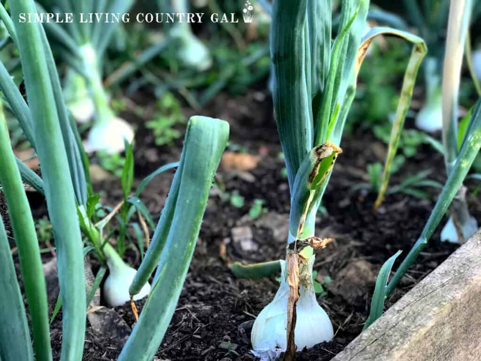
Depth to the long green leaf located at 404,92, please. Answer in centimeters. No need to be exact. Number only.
95

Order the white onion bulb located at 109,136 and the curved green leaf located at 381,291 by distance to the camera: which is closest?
curved green leaf

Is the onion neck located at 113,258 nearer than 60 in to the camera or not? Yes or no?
Yes.

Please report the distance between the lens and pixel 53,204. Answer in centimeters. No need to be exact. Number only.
70

